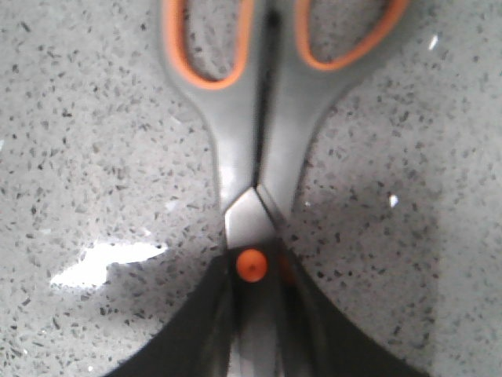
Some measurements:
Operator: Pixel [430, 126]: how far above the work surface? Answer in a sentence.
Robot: It's 0mm up.
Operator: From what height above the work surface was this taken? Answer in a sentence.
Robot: It's 123mm up.
